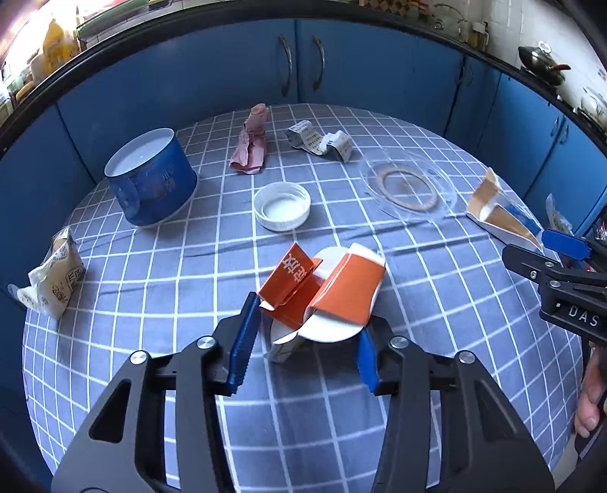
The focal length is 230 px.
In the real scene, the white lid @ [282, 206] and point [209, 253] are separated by 6.3 cm, point to point.
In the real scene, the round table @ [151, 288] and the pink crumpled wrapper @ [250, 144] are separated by 16.4 cm, point to point.
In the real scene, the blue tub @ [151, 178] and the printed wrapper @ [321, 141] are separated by 15.8 cm, point to point.
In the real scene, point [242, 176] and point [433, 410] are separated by 22.4 cm, point to point.
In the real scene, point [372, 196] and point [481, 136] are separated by 125.6 cm, point to point.
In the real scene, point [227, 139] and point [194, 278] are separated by 17.9 cm, point to point.
